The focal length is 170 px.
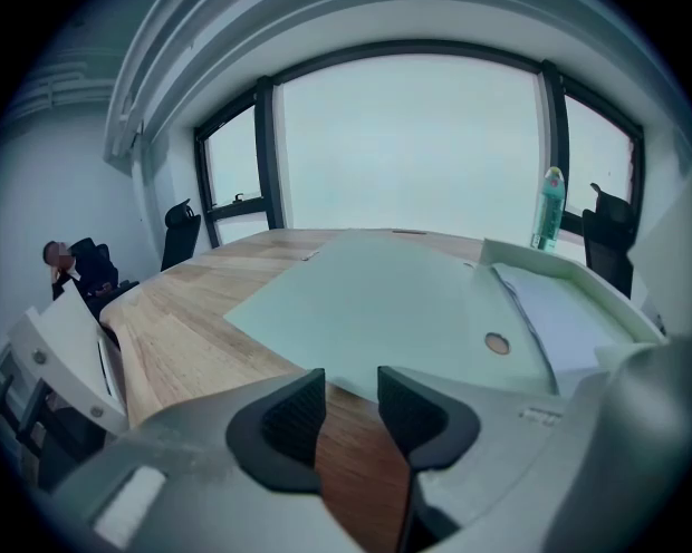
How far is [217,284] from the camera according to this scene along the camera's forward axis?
0.921 ft

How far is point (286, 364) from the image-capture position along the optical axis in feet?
0.433

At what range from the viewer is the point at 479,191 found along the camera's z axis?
0.657 m

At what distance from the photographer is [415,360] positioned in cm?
12.7

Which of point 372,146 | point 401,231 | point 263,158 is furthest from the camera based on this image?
point 263,158

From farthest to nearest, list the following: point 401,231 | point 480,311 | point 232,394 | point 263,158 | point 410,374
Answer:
point 263,158, point 401,231, point 480,311, point 410,374, point 232,394

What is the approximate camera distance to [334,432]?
0.269ft

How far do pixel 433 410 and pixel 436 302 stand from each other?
155 mm

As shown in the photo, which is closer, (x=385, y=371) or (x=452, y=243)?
(x=385, y=371)

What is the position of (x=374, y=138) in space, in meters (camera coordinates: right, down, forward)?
(0.145, -0.716, 0.727)

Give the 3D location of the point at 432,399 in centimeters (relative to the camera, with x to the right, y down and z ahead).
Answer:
(3.8, 5.4, 5.8)

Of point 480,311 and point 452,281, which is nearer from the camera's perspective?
point 480,311

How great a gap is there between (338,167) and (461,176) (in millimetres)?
650

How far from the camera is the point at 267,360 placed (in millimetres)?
136

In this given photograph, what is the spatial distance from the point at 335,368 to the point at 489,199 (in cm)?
101.4

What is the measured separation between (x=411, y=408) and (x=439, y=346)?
8.3cm

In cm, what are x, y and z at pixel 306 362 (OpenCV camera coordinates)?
(-3.5, 7.7, 13.7)

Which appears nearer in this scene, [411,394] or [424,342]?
[411,394]

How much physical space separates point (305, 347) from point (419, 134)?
3.273ft

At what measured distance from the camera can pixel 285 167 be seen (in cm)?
96.4

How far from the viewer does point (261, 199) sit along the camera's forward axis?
1.078 metres

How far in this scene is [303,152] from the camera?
0.880m

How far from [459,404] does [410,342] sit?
0.301 feet
